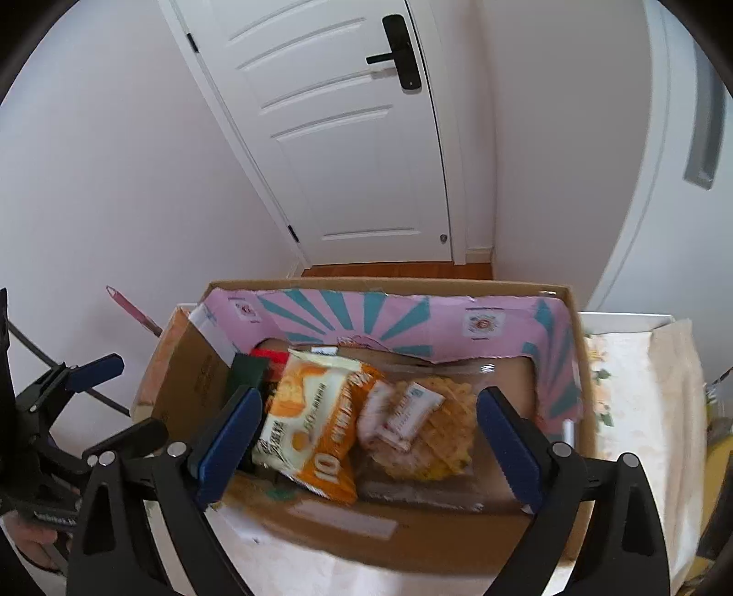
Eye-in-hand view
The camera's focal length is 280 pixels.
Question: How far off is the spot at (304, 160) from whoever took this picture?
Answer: about 1029 millimetres

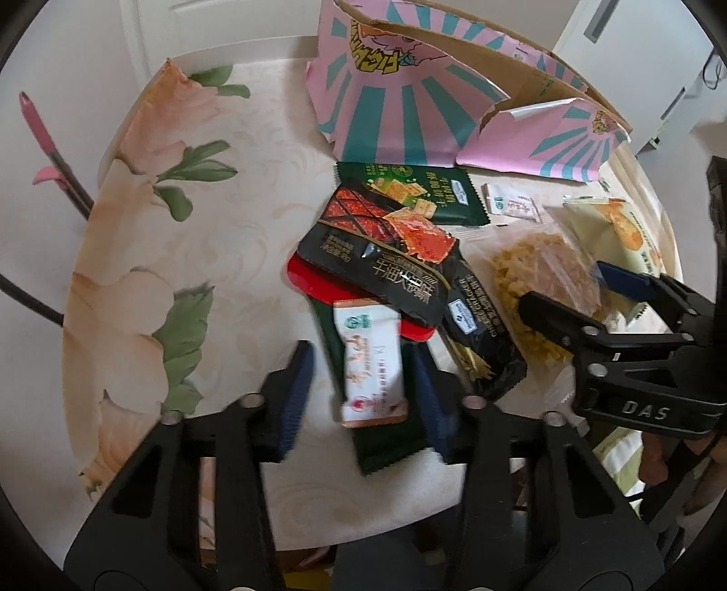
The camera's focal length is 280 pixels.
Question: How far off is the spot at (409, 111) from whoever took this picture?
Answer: about 151 millimetres

